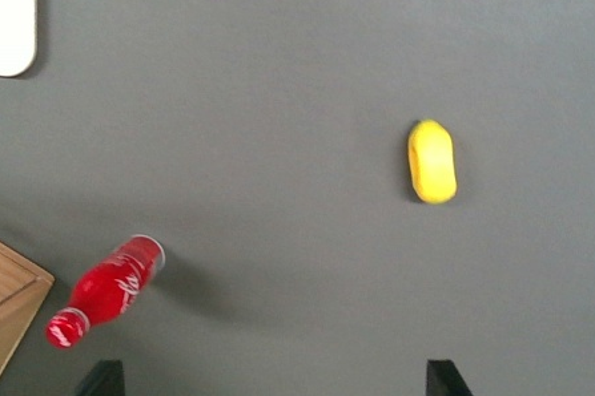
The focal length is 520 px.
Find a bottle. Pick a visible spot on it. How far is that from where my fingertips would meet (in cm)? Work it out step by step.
Where the fingertips would meet: at (269, 370), depth: about 15.5 cm
Bottle: at (111, 286), depth: about 47.9 cm
Forward = object depth - fingertip depth = 47.9 - 15.5 = 32.4 cm
Right of the fingertips: about -16.9 cm
Down from the fingertips: about 3.3 cm
Distance = sqrt(forward^2 + right^2 + down^2) = sqrt(32.4^2 + (-16.9)^2 + 3.3^2) = 36.7 cm
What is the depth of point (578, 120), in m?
0.530
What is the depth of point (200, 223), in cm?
58.1
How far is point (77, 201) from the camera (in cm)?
58.3
